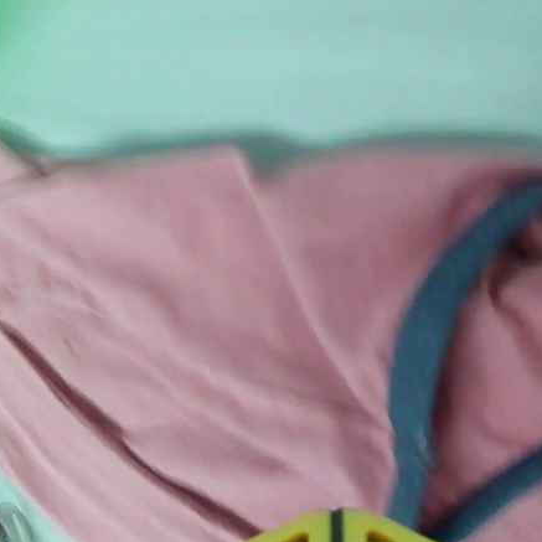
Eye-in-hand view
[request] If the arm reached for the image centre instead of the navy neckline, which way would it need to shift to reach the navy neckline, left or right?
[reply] right
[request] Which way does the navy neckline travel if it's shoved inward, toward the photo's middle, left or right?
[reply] left
